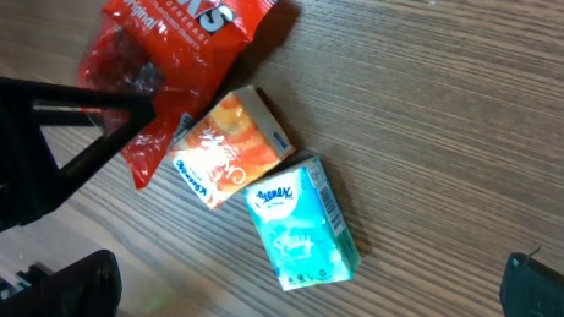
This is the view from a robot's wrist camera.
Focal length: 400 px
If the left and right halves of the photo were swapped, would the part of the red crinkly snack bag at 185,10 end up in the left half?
no

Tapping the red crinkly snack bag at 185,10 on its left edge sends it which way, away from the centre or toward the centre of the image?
toward the centre

